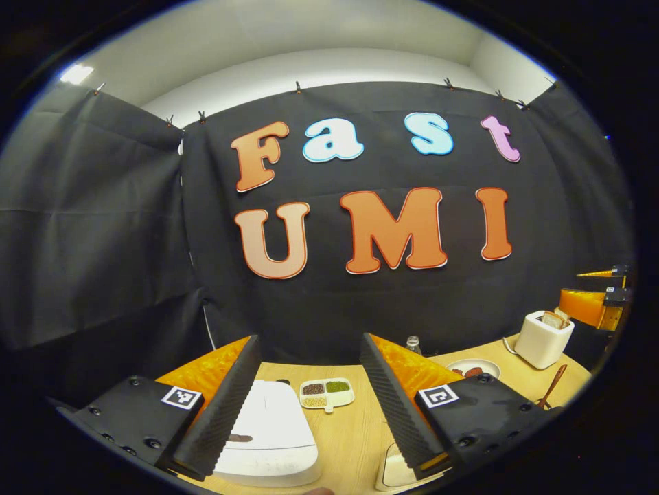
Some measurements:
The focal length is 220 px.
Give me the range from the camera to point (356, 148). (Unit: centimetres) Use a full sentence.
Point (356, 148) has a depth from the camera of 77.9 centimetres.
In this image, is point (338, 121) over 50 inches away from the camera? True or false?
False.
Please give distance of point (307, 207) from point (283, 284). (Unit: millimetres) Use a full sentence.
Measured in 3D, the distance from point (307, 207) to point (283, 284) is 362 millimetres.
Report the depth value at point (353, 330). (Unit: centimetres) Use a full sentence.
Point (353, 330) is at a depth of 79.2 centimetres.
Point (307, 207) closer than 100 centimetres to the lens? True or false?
True.
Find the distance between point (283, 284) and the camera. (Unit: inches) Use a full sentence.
The distance between the lens and point (283, 284) is 34.4 inches.
